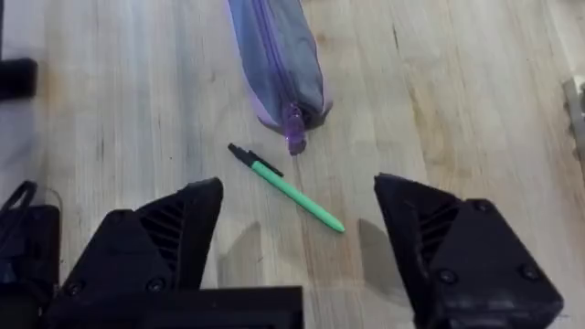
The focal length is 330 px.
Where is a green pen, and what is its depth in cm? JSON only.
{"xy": [249, 158], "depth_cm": 34.7}
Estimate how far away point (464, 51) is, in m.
0.376
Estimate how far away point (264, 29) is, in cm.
27.4
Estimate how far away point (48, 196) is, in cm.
34.7
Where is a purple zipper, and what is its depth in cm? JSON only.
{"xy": [293, 122], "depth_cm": 31.4}
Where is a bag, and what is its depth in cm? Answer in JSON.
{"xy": [277, 45], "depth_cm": 27.2}
